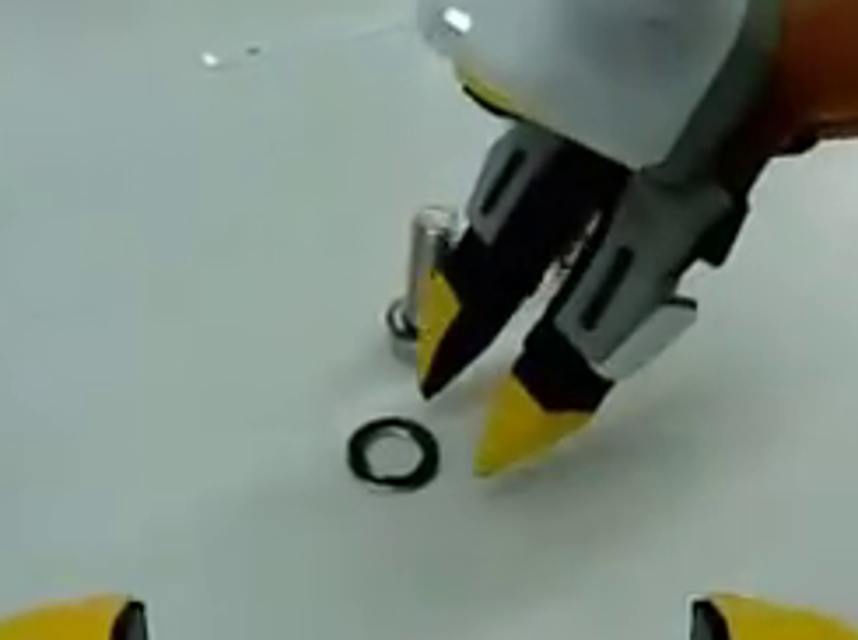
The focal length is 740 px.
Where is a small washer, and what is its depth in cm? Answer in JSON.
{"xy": [379, 428], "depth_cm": 29.1}
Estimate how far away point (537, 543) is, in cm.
25.2
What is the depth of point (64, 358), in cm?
31.1
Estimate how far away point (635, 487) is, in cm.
27.2
